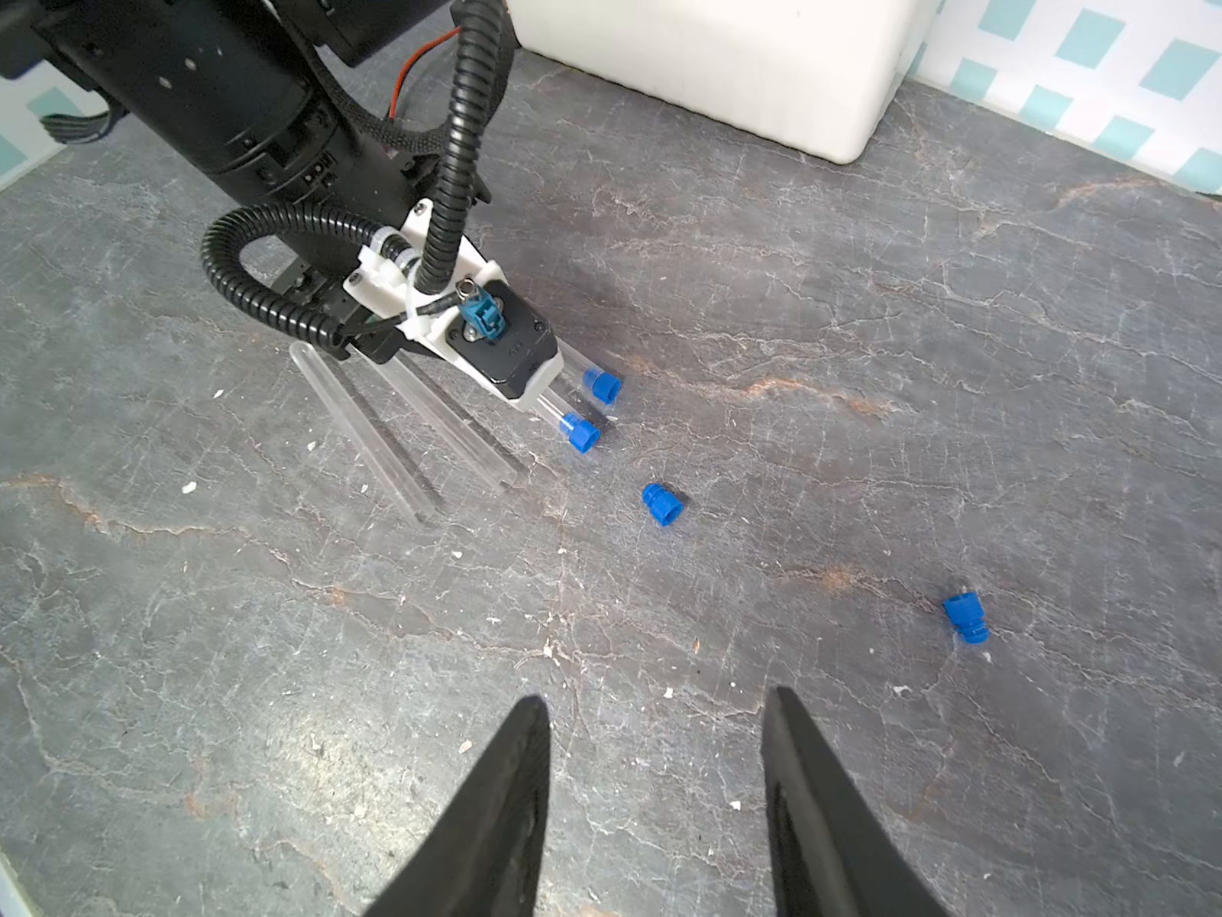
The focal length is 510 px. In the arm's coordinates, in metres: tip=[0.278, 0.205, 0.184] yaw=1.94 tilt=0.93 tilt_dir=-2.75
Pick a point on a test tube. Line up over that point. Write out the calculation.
Test tube: at (413, 504)
Spot straight below the gripper: (663, 727)
Offset right in the image ~ -0.143 m
Offset up in the image ~ 0.106 m
Image right, in the arm's axes = (cos(yaw), sin(yaw)) = (cos(1.94), sin(1.94)) = (-0.361, 0.933)
Image up, in the arm's axes = (-sin(yaw), cos(yaw)) = (-0.933, -0.361)
Move = offset right * image right + offset up * image up = -0.143 * (-0.361, 0.933) + 0.106 * (-0.933, -0.361) = (-0.047, -0.172) m
Goal = tip + move = (0.278, 0.205) + (-0.047, -0.172) = (0.231, 0.033) m
Distance to move = sqrt((-0.047)**2 + (-0.172)**2) = 0.178 m
Lined up before the move (within 0.02 m)? 0.178 >= 0.02, so no
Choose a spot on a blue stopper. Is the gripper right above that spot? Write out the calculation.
Blue stopper: at (663, 504)
Spot straight below the gripper: (663, 727)
Offset right in the image ~ 0.001 m
Offset up in the image ~ 0.099 m
Image right, in the arm's axes = (cos(yaw), sin(yaw)) = (cos(1.94), sin(1.94)) = (-0.361, 0.933)
Image up, in the arm's axes = (-sin(yaw), cos(yaw)) = (-0.933, -0.361)
Move = offset right * image right + offset up * image up = 0.001 * (-0.361, 0.933) + 0.099 * (-0.933, -0.361) = (-0.093, -0.035) m
Goal = tip + move = (0.278, 0.205) + (-0.093, -0.035) = (0.185, 0.170) m
Distance to move = sqrt((-0.093)**2 + (-0.035)**2) = 0.099 m
Lined up (within 0.02 m)? 0.099 >= 0.02, so no
